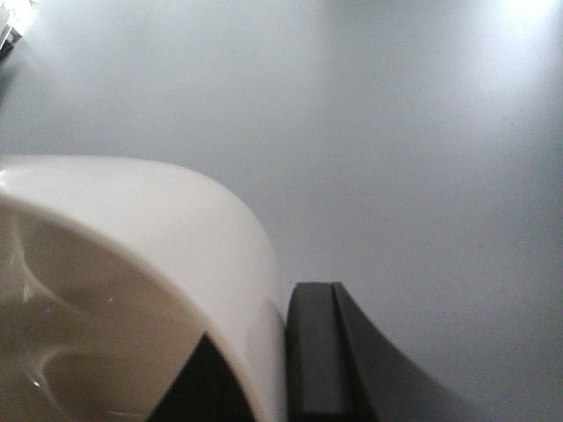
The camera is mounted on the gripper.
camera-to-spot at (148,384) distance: 14.9 cm
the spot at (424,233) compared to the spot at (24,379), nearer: the spot at (24,379)
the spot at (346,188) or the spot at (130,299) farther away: the spot at (346,188)
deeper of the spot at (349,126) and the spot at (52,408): the spot at (349,126)
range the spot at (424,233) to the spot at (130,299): 114.0 cm
